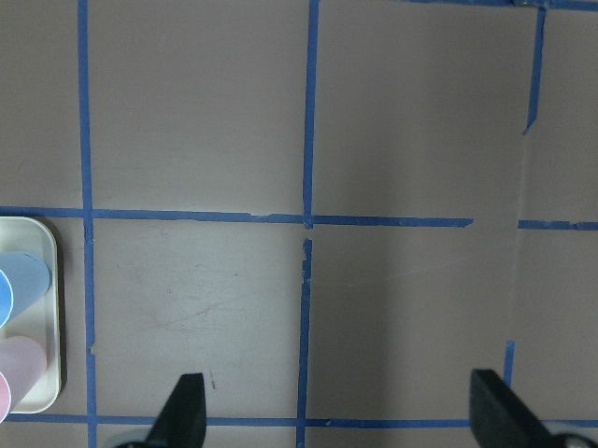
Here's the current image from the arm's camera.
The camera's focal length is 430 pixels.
distance from camera to the surface at 128,247 in cm? No need to be exact.
Answer: 47 cm
how about the surface at 462,78, is it farther than 80 cm from the camera
Answer: Nope
What is the distance between the camera and the surface at 7,355 in cm? No need to be exact.
Answer: 43 cm
camera to the surface at 121,45 distance pls
Measure in cm. No need to be exact.
Answer: 45 cm
Let me know the depth of the surface at 458,245. Measure in cm. No need to be exact.
Answer: 49 cm
The surface at 303,124 is how far from the camera in cm? No need to be exact.
Answer: 46 cm
How far does the camera sit from the surface at 547,133 in cm? No need to be exact.
Answer: 47 cm
need distance the surface at 7,355 to the surface at 128,247
Measure in cm. No need to be exact.
Answer: 15 cm
